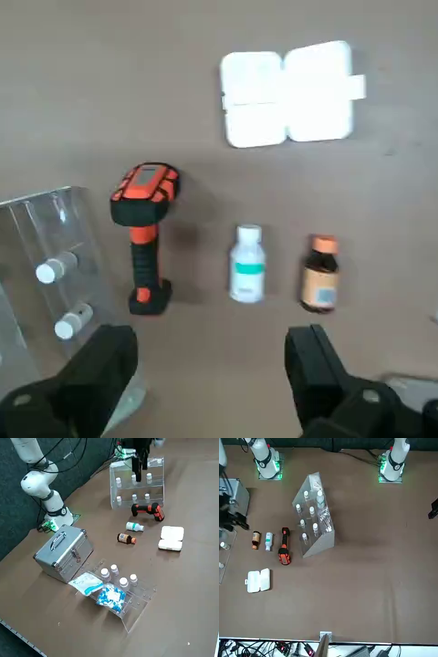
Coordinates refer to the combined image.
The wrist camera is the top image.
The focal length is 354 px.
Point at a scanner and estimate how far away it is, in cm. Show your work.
Position in the image: (145, 259)
Edge pixels: (135, 314), (147, 162)
Span in the image = √((147 - 135)² + (314 - 162)²) = 152 px
True span ≈ 19.9 cm
Depth = focal length · true span / span in the image = 354 · 19.9 / 152 = 46.3 cm
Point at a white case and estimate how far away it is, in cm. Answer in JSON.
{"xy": [287, 97], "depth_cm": 43.3}
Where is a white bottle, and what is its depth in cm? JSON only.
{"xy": [248, 274], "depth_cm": 46.2}
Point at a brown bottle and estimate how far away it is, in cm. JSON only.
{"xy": [319, 282], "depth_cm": 45.6}
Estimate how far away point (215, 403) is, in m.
0.558
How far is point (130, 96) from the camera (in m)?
0.465
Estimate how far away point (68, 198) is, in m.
0.507
